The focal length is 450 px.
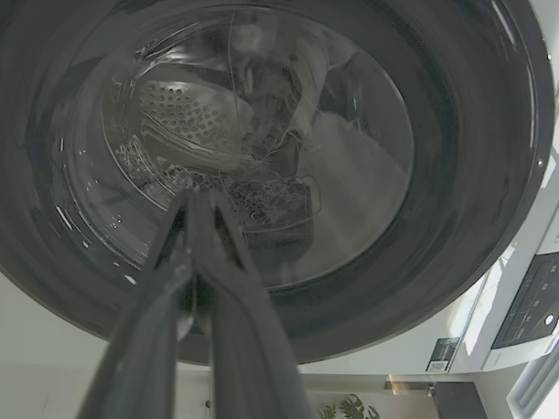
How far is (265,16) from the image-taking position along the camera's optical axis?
0.32m

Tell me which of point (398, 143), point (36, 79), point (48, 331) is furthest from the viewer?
point (48, 331)

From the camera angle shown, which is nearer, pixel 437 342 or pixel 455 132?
pixel 455 132

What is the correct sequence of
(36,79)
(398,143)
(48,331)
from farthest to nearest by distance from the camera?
(48,331)
(398,143)
(36,79)

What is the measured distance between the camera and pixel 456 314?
52.1cm

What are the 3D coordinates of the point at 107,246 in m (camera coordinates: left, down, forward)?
(0.174, 0.039, 0.435)

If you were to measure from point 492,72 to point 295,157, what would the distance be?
171 millimetres

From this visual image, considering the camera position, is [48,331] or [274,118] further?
[48,331]

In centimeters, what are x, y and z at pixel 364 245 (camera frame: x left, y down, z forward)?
(-7.6, 3.3, 43.6)

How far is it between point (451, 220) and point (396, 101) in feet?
0.35

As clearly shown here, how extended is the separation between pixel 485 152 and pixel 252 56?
0.598 feet

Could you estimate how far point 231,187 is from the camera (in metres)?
0.44

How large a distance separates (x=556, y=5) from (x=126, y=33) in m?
0.29

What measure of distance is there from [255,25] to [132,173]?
181mm

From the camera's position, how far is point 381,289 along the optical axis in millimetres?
444

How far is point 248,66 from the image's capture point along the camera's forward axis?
0.36 m

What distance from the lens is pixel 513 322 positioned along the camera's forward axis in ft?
1.82

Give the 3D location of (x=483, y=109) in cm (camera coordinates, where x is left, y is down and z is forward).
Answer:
(-13.4, -6.7, 32.4)

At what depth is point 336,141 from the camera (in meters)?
0.40

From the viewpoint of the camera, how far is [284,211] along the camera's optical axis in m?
0.46

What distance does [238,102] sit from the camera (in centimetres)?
38.5

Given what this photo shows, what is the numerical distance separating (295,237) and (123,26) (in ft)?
0.85

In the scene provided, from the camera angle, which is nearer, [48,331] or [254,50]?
[254,50]
